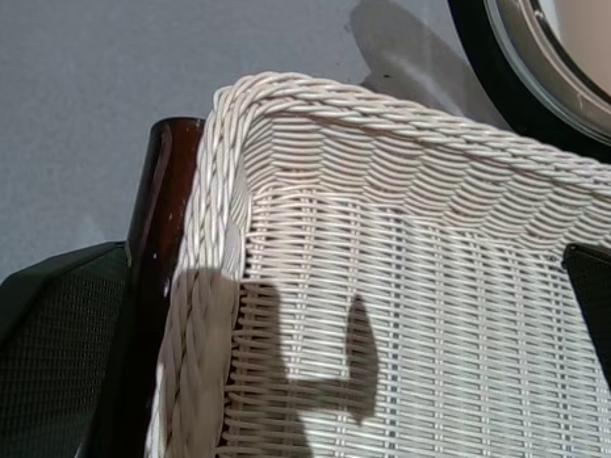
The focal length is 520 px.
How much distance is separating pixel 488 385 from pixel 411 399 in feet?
0.145

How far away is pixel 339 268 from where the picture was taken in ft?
0.884

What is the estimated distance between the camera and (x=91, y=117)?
63.6cm

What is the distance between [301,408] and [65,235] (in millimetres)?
450

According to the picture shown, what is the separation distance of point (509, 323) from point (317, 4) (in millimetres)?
611

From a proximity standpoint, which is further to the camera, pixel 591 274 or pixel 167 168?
pixel 167 168

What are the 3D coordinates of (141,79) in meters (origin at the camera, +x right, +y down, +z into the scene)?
(-0.217, -0.198, 0.664)

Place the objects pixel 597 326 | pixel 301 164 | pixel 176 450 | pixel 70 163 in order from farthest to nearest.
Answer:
pixel 70 163, pixel 301 164, pixel 176 450, pixel 597 326

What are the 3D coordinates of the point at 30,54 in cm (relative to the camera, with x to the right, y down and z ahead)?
(-36.0, -23.0, 65.1)

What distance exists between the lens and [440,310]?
0.277 metres

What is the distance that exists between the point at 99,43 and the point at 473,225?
1.927ft

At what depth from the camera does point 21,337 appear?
7.1cm

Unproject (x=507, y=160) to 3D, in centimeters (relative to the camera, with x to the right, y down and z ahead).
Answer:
(9.8, -3.3, 24.9)

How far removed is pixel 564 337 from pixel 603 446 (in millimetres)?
59

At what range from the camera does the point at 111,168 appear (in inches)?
24.50

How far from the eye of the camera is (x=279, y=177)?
26.1cm

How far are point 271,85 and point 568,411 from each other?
0.232 m

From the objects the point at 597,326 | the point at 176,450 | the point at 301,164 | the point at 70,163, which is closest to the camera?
the point at 597,326

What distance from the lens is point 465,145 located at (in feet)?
0.805

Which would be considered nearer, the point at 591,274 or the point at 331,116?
the point at 591,274

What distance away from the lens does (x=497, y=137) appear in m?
0.248

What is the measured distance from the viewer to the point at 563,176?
25.5cm

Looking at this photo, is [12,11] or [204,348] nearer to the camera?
[204,348]
